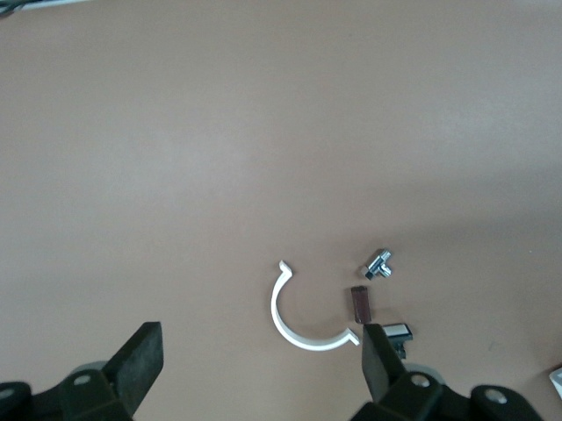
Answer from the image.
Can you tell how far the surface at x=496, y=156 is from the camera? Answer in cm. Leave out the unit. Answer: 57.5
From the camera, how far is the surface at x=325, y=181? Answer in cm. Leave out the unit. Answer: 59.5
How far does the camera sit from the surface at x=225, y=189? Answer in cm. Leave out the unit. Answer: 60.5
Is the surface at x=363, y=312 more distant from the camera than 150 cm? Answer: Nope.
